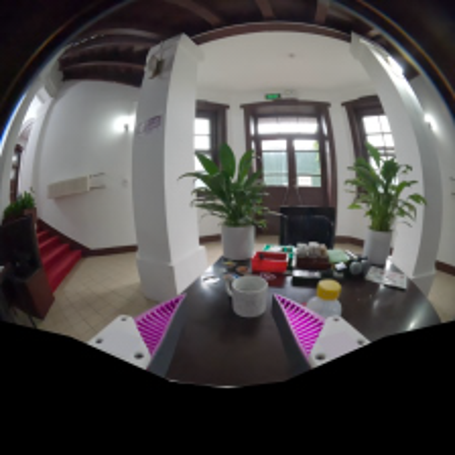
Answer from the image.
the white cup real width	9.0 cm
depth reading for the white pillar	127.0 cm
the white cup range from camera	39.4 cm
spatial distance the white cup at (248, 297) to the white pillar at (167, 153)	126.8 cm
